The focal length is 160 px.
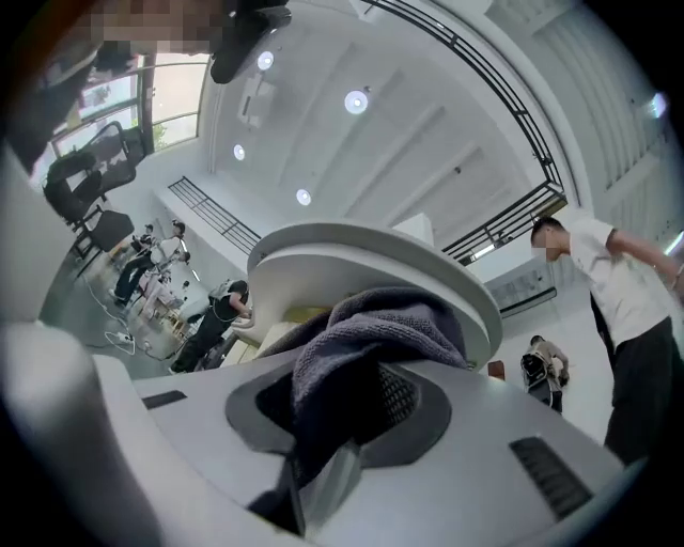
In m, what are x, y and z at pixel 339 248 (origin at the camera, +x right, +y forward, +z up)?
(-0.002, 0.114, 0.015)

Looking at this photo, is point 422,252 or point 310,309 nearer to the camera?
point 422,252

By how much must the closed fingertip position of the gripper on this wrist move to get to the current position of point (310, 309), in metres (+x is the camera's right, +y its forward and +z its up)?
(-0.028, 0.065, 0.010)

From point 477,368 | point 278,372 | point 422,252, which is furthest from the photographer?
point 477,368

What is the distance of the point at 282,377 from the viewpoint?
66mm

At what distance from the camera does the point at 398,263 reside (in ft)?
0.35

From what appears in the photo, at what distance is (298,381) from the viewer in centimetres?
7.1

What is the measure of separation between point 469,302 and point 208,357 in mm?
3405

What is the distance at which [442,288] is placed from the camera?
4.11 inches

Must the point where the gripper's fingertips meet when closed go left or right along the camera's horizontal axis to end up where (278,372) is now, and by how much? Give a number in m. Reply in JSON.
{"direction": "left", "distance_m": 0.025}

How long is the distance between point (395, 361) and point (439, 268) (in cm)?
6.8

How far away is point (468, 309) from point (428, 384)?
8.3 cm

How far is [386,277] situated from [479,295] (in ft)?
0.26

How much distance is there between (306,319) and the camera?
164 millimetres

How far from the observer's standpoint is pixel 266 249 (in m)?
0.15

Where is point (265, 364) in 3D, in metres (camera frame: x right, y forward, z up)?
(-0.042, 0.075, -0.051)

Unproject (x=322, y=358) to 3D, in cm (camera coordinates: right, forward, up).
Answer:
(-1.0, 7.5, -4.4)

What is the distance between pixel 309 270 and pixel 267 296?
106 millimetres

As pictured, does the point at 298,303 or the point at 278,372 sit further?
the point at 298,303

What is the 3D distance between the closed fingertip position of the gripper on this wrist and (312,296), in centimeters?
6.0

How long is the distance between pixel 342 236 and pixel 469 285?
0.335ft

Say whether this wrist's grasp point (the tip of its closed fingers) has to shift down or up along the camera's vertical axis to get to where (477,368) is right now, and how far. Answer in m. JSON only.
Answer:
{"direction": "down", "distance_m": 0.076}

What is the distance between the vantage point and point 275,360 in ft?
0.27

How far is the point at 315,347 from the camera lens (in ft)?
0.26

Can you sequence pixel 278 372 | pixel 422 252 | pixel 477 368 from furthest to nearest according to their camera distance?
1. pixel 477 368
2. pixel 422 252
3. pixel 278 372

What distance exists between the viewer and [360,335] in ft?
0.27

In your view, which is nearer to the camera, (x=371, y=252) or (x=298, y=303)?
(x=371, y=252)
